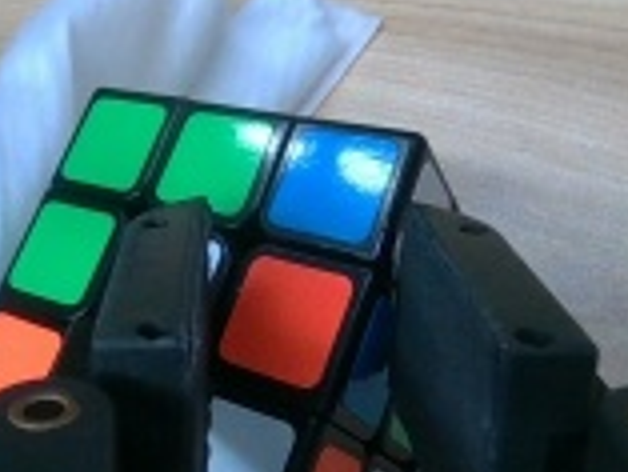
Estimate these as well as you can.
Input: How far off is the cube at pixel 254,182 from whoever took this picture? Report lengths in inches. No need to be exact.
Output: around 4 inches
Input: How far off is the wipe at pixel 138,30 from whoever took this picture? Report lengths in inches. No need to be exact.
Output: around 7 inches
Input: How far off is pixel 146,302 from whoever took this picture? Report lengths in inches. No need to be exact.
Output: around 3 inches
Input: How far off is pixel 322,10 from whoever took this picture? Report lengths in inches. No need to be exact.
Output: around 8 inches
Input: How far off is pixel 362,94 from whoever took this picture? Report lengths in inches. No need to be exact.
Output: around 7 inches
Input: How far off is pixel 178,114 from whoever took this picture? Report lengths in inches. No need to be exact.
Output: around 4 inches
